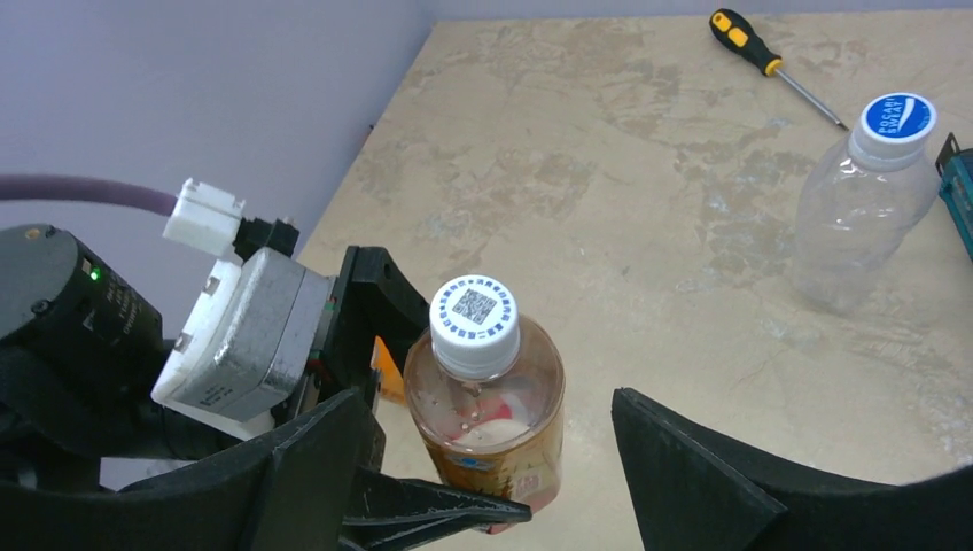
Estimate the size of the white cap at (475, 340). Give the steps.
Real span ~ 3.6 cm
Endpoints: (469, 276), (480, 379)
Apparent span = sqrt((480 - 469)**2 + (379 - 276)**2) = 104 px
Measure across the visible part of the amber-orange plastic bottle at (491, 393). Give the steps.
Real span ~ 6.3 cm
Endpoints: (406, 391), (563, 395)
Apparent span = sqrt((563 - 406)**2 + (395 - 391)**2) = 157 px
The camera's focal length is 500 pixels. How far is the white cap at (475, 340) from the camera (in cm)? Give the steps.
Distance = focal length * real span / apparent span = 500 * 3.6 / 104 = 17.3 cm
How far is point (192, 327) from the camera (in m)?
0.142
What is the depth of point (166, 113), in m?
0.584
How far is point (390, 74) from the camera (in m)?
0.811
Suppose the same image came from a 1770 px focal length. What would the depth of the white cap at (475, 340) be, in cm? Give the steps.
Distance = focal length * real span / apparent span = 1770 * 3.6 / 104 = 61.3 cm
